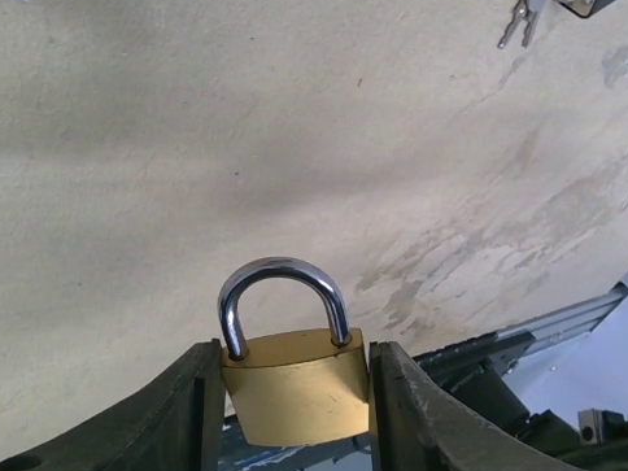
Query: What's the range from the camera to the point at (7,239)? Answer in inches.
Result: About 6.5 inches from the camera.
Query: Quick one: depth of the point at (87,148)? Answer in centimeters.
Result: 15.7 centimeters or so.
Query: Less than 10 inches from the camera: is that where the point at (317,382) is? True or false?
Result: true
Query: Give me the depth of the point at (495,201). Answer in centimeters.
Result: Around 31.5 centimeters.
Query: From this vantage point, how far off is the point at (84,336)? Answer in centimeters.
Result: Approximately 21.2 centimeters.
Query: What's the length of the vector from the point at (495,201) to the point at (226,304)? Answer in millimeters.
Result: They're about 223 millimeters apart.
